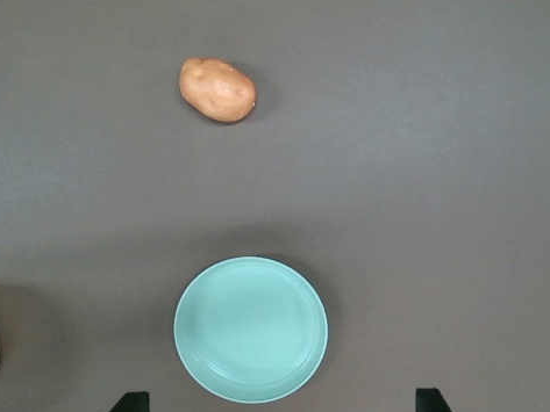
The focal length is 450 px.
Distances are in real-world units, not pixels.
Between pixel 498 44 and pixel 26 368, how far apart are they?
30.01 inches

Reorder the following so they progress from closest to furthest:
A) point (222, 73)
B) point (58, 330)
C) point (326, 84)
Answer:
point (222, 73)
point (326, 84)
point (58, 330)

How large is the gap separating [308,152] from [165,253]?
0.231 meters

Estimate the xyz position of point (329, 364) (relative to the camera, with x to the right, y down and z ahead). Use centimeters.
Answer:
(7.5, 21.9, 60.1)

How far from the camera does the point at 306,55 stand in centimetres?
57.2

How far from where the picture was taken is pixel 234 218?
1.955 ft

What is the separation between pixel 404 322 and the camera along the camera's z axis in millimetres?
589

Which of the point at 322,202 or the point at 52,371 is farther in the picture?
the point at 52,371

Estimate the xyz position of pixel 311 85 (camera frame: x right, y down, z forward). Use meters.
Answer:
(0.047, -0.153, 0.575)

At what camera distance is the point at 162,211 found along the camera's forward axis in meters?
0.603

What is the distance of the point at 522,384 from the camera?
1.911 ft

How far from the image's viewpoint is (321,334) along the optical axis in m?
0.579

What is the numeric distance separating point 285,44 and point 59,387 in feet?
1.819

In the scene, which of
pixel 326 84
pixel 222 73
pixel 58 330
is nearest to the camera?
pixel 222 73

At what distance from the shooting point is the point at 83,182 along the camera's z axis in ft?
1.993

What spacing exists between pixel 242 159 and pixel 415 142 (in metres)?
0.224

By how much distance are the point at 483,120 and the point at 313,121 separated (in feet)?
0.718

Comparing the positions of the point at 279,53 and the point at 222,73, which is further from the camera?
the point at 279,53

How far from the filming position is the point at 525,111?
55.6 centimetres

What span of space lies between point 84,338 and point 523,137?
64.5cm

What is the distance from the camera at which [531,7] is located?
54.5 cm

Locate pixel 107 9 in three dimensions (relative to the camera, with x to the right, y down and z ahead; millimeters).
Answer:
(-206, -243, 588)
